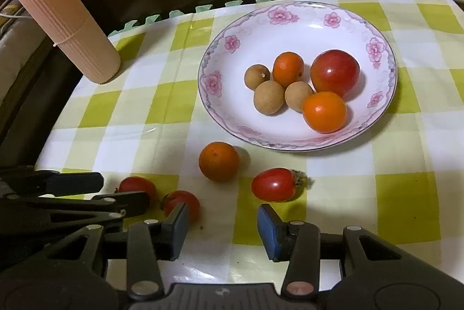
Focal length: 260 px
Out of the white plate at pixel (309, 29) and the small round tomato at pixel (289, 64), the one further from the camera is the white plate.
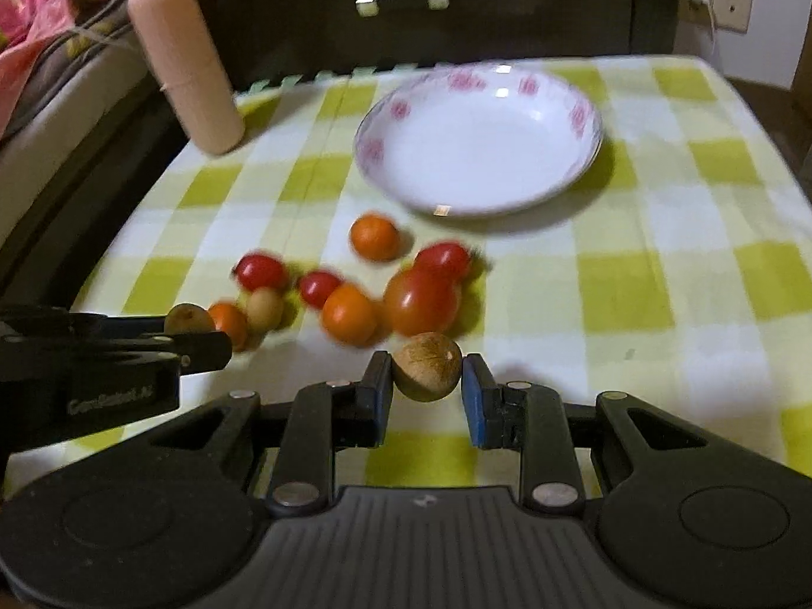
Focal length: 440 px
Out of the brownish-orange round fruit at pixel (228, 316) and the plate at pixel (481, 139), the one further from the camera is the plate.
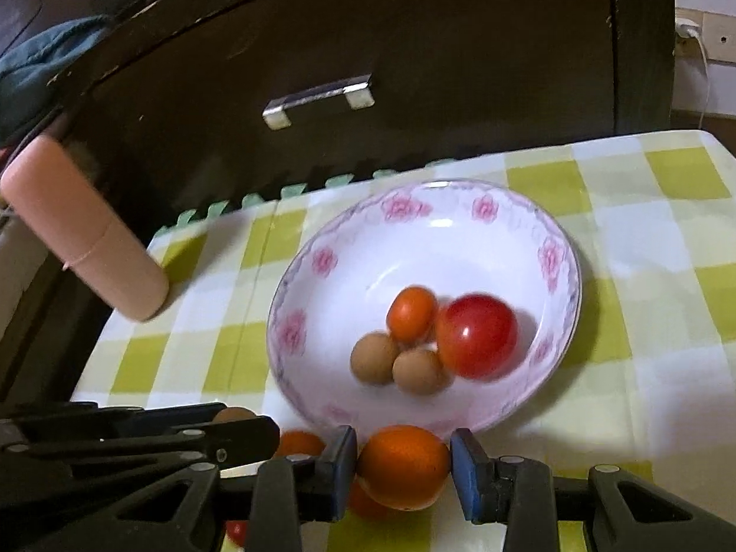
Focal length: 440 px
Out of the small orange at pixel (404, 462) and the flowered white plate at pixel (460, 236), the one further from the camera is the flowered white plate.
